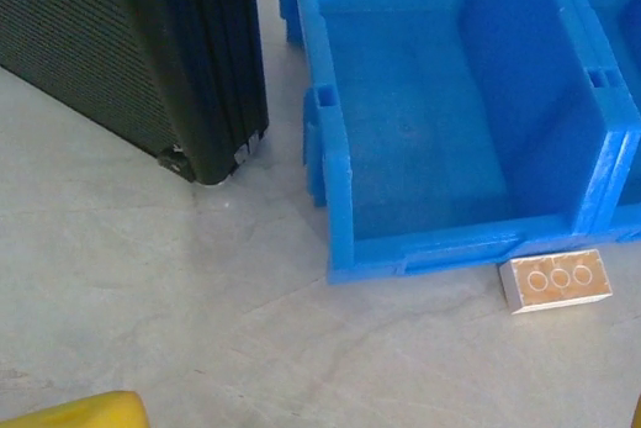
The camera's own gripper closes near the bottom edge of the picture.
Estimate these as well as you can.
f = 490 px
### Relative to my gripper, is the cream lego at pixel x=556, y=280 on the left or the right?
Hmm, right.

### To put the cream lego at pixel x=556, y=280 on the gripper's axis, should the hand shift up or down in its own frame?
Shift down.

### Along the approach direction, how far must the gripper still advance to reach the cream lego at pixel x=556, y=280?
19.5 cm in the pointing direction.

